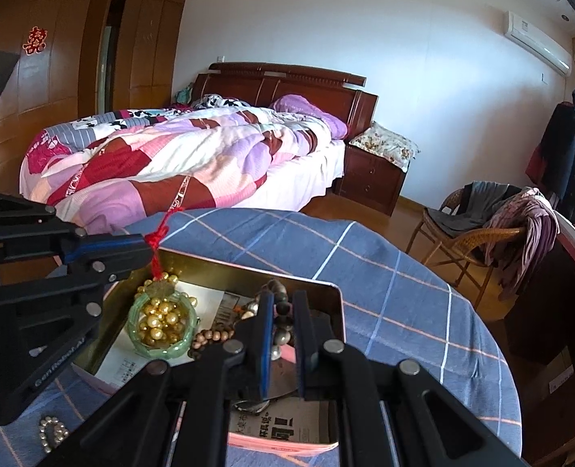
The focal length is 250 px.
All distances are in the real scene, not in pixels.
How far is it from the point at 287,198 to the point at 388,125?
1.441 metres

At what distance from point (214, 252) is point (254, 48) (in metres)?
2.757

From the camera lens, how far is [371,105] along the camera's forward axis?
180.3 centimetres

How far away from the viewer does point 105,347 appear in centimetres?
15.5

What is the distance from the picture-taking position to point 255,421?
14.2 centimetres

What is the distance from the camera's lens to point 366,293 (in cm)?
28.1

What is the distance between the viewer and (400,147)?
172.8 centimetres

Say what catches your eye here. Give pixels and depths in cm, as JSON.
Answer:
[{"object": "hanging charm", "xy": [161, 289], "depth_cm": 19.5}]

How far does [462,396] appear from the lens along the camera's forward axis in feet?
0.531

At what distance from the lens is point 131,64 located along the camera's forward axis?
2051 mm

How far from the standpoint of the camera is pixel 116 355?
0.512 feet

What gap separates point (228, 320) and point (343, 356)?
170mm

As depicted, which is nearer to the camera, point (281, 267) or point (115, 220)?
point (281, 267)

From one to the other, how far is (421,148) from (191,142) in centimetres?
195.3

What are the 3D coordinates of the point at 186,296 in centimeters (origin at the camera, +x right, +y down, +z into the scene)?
(-9.0, 5.6, 20.3)

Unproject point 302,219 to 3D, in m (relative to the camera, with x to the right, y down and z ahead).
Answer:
(0.022, -0.021, 0.377)

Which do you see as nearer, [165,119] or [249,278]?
[249,278]

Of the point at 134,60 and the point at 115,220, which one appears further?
the point at 134,60
